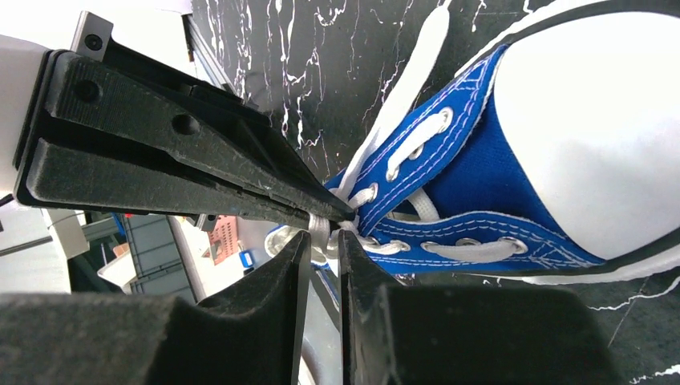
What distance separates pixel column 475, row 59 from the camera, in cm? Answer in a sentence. In this image, the depth of pixel column 475, row 59 is roughly 12.5 centimeters.
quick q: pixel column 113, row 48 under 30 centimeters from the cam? yes
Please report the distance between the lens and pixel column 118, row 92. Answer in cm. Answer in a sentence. The depth of pixel column 118, row 92 is 12.7 centimeters.
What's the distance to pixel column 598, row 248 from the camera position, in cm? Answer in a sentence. In camera coordinates, pixel column 598, row 248 has a depth of 9.8 centimeters.
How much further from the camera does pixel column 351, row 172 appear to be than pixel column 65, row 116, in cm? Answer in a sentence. The distance from the camera to pixel column 351, row 172 minus the distance to pixel column 65, row 116 comes out to 4.2 centimeters.
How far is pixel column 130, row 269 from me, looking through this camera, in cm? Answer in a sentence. The camera sees pixel column 130, row 269 at a depth of 236.8 centimeters.
